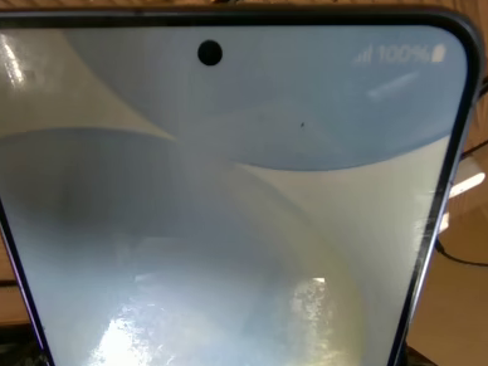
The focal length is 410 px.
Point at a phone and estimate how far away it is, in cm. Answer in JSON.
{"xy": [215, 243], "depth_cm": 7.0}
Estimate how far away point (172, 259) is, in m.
0.072
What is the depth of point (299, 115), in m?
0.059
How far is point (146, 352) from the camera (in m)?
0.083
